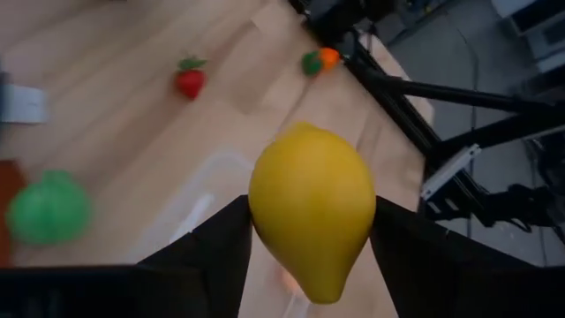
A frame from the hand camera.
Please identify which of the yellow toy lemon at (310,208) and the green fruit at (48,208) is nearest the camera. The yellow toy lemon
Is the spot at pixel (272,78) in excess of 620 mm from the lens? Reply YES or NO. NO
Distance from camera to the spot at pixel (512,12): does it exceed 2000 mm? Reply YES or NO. YES
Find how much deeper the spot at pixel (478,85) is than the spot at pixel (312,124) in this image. Roughly 2839 mm
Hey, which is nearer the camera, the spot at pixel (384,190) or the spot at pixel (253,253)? The spot at pixel (253,253)
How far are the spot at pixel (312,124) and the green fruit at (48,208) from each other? Roughly 356 mm
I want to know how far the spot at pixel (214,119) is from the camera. Roughly 369 mm
